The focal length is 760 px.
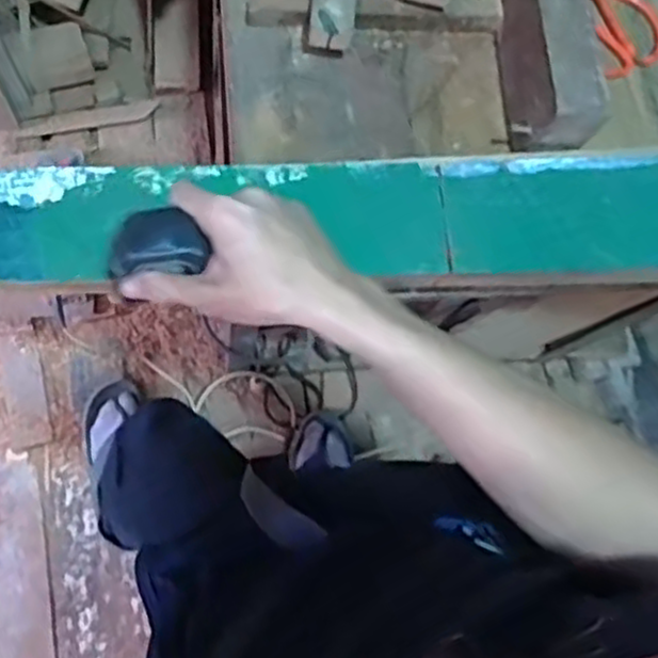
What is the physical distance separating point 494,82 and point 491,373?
1.238ft

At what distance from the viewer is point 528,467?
459mm

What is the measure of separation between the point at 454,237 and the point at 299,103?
0.214m

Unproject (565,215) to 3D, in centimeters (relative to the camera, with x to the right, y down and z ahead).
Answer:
(17.5, -9.1, 59.9)

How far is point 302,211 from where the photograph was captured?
1.626ft

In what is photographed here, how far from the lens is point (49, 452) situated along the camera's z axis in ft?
4.494

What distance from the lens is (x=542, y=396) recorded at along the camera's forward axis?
18.31 inches

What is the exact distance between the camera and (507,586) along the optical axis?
0.422 meters

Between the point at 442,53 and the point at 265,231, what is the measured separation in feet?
1.235

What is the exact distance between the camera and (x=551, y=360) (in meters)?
1.510

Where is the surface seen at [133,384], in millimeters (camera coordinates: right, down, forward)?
(-360, 92, 1393)

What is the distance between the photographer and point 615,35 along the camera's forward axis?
76.0cm

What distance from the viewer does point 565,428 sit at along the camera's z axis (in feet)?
1.503

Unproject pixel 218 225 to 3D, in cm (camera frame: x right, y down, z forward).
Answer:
(-6.9, -6.5, 46.0)

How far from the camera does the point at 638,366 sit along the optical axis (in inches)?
58.22
